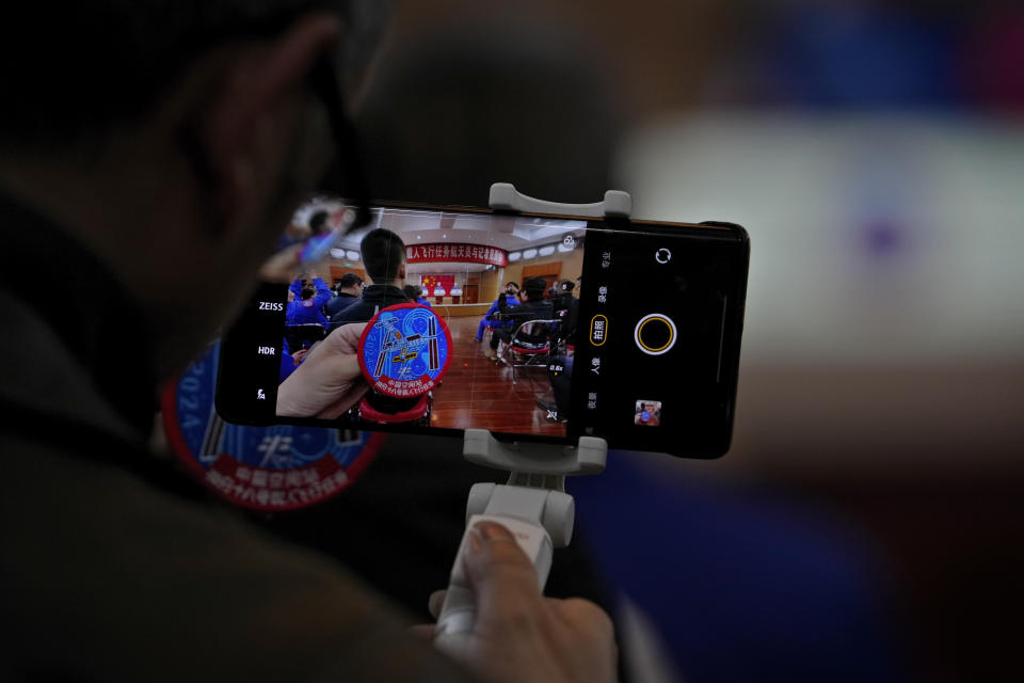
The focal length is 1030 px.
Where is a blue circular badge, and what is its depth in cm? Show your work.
Pixel: (257, 448)
Edge pixels: (163, 414), (351, 482)
Size in pixels = sqrt((351 - 163)**2 + (482 - 414)**2) = 200 px
Real size ~ 7.7 cm
Depth = focal length * real size / size in pixels = 1030 * 7.7 / 200 = 39.7 cm
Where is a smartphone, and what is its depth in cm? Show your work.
Pixel: (548, 370)
Edge pixels: (224, 336), (740, 323)
Size in pixels = sqrt((740 - 224)**2 + (336 - 323)**2) = 516 px
Real size ~ 16.2 cm
Depth = focal length * real size / size in pixels = 1030 * 16.2 / 516 = 32.3 cm
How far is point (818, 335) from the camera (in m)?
0.37
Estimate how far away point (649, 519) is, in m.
0.38
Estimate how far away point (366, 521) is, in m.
0.37
